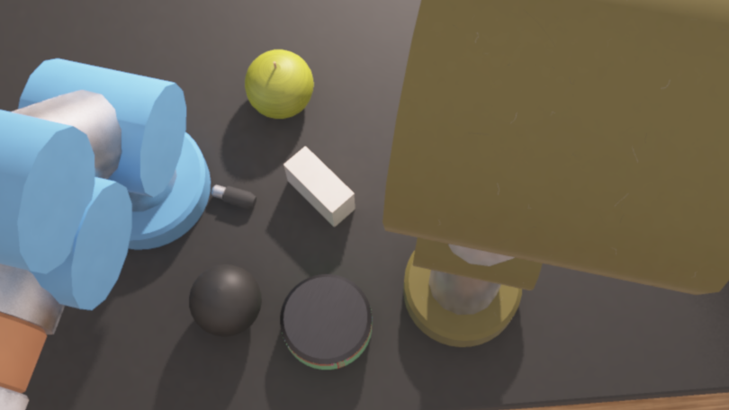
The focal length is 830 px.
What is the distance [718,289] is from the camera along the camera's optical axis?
0.714 feet

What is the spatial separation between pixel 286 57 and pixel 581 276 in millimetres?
364

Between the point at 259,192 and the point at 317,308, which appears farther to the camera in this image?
the point at 259,192

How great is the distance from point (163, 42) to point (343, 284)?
1.161 feet

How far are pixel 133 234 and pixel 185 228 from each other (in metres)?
0.052

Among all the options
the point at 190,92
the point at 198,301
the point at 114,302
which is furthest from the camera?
the point at 190,92

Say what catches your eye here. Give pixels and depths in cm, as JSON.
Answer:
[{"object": "block", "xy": [319, 186], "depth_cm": 80.3}, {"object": "plug", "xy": [235, 196], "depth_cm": 82.7}, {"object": "can", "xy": [326, 321], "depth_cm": 75.9}]

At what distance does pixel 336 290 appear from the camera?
770 millimetres

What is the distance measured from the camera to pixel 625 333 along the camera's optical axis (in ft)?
2.579

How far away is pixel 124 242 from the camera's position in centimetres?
67.0

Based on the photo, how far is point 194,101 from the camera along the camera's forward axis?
0.887 meters

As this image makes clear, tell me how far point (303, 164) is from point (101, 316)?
9.60 inches

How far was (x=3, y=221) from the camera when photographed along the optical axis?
0.502 meters

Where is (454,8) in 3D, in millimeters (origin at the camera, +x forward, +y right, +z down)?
(203, 22, -48)

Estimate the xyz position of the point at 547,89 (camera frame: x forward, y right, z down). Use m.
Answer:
(0.198, 0.044, -0.028)

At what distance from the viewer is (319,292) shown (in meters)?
0.769

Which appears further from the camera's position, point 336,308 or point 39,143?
point 336,308

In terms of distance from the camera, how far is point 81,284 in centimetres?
60.5
